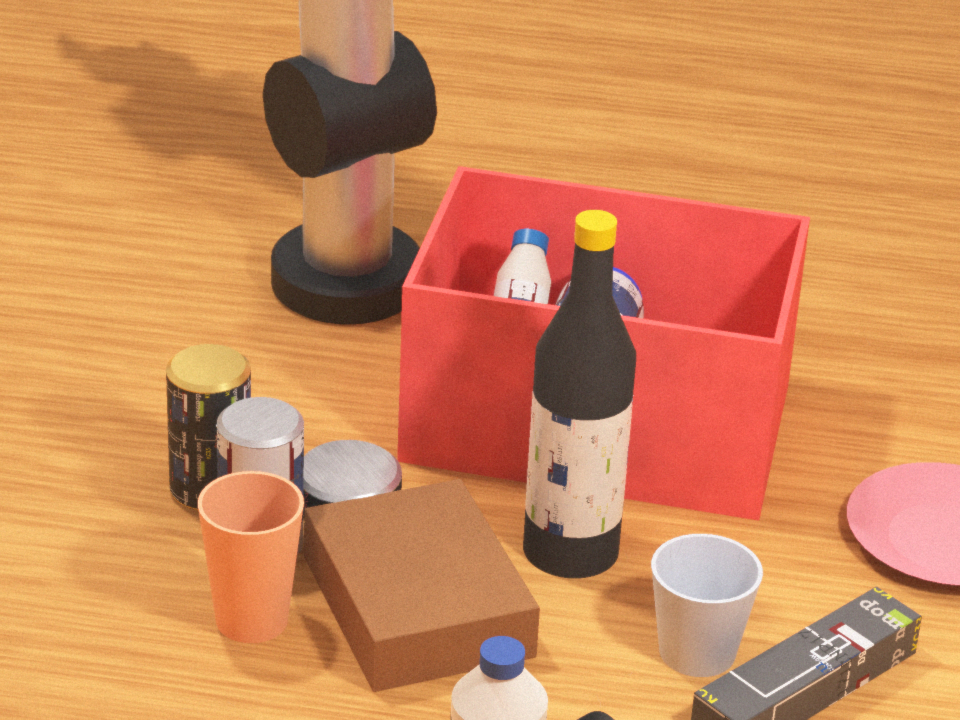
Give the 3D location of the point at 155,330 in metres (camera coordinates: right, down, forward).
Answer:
(-0.285, -0.026, 2.305)

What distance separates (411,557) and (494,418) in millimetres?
184

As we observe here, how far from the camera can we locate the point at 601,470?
6.510 feet

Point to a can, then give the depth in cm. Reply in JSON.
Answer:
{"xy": [198, 413], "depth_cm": 203.2}

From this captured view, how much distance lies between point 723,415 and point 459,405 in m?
0.214

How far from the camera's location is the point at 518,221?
223.5 cm

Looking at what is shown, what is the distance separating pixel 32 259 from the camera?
239.4cm

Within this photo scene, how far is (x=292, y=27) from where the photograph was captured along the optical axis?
2806mm

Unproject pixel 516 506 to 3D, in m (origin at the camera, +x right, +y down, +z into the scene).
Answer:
(0.029, 0.118, 2.112)

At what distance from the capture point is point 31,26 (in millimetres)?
2782

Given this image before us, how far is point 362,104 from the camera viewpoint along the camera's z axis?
2.223m

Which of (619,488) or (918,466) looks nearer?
(619,488)

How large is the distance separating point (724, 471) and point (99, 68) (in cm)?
93.8

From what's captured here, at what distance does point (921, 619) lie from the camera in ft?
6.432

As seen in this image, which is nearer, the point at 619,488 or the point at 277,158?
the point at 619,488

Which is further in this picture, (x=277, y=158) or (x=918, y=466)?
(x=277, y=158)

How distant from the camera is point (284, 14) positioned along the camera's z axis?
283.1cm

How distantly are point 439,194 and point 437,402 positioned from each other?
1.480 feet

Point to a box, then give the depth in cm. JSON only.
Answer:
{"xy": [417, 582], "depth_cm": 194.7}
